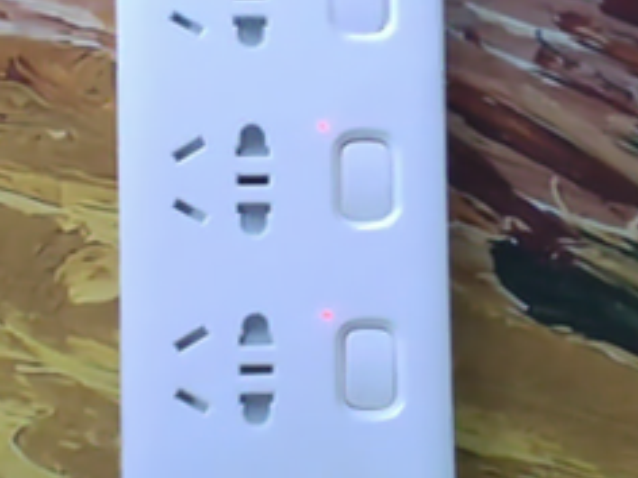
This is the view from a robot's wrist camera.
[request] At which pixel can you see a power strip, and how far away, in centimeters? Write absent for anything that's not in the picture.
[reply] 279,211, 27.0 centimeters
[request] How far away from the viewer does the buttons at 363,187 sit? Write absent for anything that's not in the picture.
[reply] 27.3 centimeters
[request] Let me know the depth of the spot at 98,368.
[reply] 29.4 centimeters
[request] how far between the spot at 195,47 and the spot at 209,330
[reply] 6.3 centimeters
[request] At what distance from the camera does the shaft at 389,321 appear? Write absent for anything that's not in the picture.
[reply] absent
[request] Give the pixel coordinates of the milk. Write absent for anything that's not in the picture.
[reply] absent
